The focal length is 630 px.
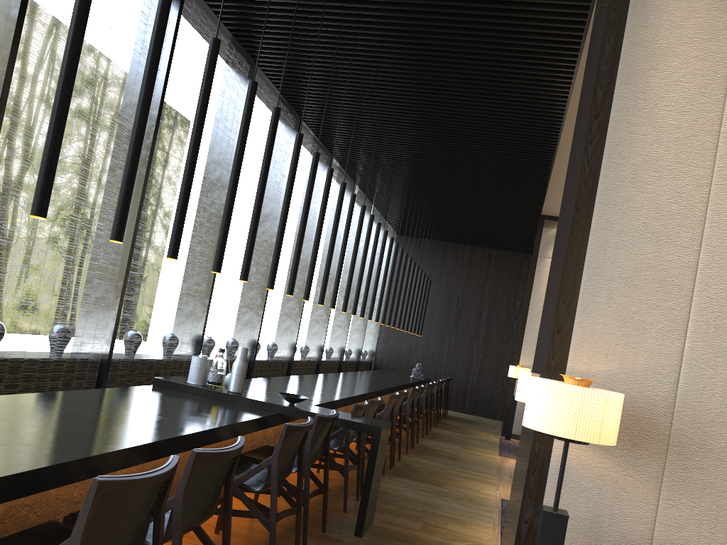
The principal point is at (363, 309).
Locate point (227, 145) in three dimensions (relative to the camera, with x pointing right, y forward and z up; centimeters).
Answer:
(-142, 657, 171)

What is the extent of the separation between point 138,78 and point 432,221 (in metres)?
8.72

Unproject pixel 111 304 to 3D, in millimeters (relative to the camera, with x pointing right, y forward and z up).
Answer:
(-2012, 5009, 45)

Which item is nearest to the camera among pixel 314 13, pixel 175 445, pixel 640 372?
pixel 640 372

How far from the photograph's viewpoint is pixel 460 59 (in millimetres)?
5621

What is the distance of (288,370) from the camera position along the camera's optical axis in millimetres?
9367

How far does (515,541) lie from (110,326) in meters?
3.57

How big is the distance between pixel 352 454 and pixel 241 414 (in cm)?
157

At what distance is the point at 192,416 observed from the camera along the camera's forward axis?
3.71 m

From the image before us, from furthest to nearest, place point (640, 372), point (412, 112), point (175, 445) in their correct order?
point (412, 112), point (175, 445), point (640, 372)

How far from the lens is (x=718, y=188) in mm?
2830

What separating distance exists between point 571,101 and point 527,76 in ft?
3.81

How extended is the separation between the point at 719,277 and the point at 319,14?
12.9 ft

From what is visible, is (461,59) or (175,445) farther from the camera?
(461,59)

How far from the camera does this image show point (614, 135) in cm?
295

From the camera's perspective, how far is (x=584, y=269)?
2929 millimetres

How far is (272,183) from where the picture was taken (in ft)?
26.4

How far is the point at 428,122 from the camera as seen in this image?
7.33 meters

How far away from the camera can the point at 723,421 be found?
275 centimetres

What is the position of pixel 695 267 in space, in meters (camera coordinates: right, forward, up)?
(1.49, 2.83, 0.19)

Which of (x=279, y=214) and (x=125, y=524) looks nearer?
(x=125, y=524)

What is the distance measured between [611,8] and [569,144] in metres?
5.13
